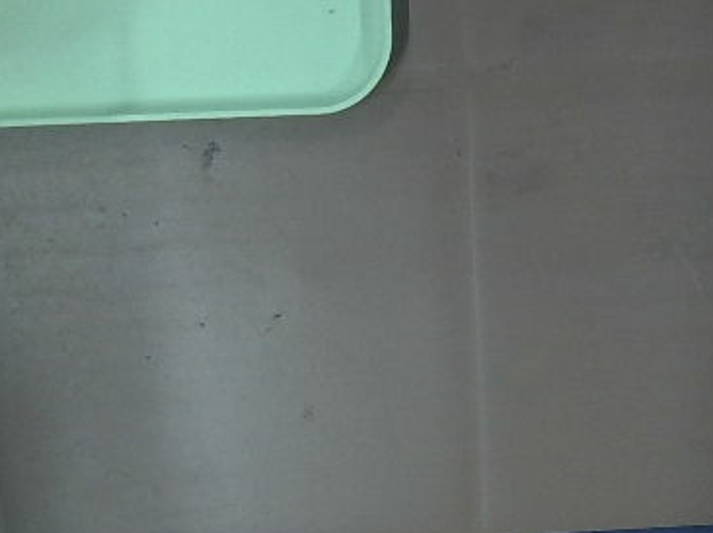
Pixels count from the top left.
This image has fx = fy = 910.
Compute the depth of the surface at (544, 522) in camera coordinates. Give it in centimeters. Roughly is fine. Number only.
46
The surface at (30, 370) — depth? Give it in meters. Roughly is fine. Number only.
0.46
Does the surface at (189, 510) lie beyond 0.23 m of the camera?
yes
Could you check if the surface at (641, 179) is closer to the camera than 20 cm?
no
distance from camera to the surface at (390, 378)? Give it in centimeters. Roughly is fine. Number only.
45
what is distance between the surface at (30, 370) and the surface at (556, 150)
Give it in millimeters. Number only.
277
